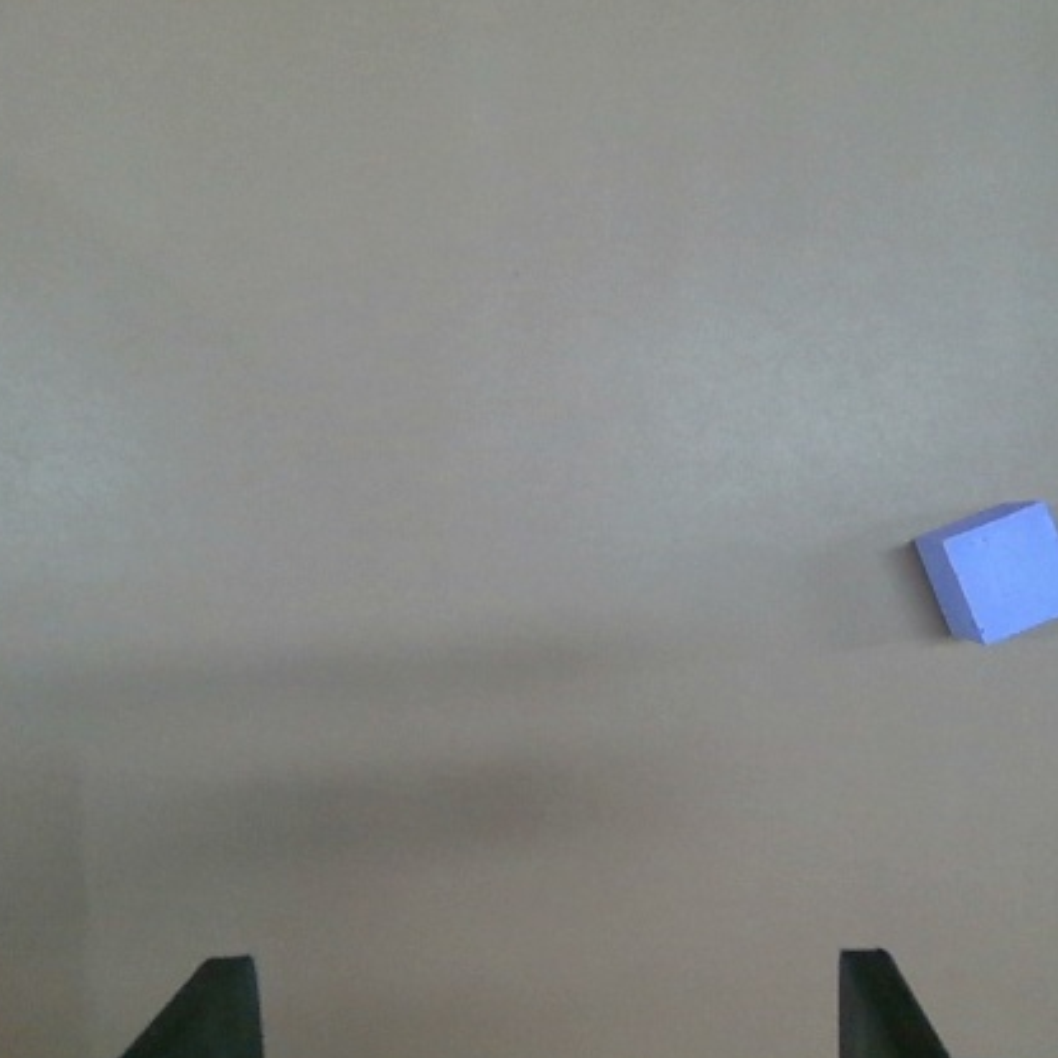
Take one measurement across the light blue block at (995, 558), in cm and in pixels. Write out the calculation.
Real size ~ 6.5 cm
Edge pixels: (978, 515), (1024, 629)
Size in the image = sqrt((1024 - 978)**2 + (629 - 515)**2) = 123 px
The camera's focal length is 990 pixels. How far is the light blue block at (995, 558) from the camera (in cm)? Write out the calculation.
Distance from the camera = focal length * real size / size in the image = 990 * 6.5 / 123 = 52.3 cm
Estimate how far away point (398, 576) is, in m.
0.59
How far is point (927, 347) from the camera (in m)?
0.56
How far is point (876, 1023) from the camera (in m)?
0.13
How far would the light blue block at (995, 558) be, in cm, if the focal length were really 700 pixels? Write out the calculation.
Distance from the camera = focal length * real size / size in the image = 700 * 6.5 / 123 = 37.0 cm
